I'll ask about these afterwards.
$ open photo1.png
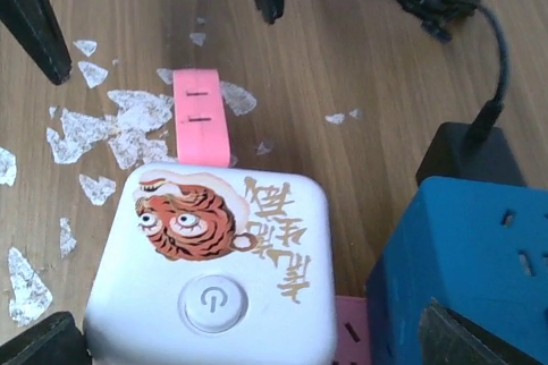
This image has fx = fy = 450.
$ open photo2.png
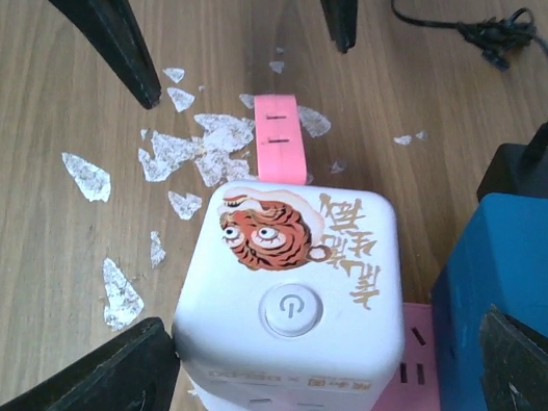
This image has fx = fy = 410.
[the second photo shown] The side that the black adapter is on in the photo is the right.
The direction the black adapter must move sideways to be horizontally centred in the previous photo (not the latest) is left.
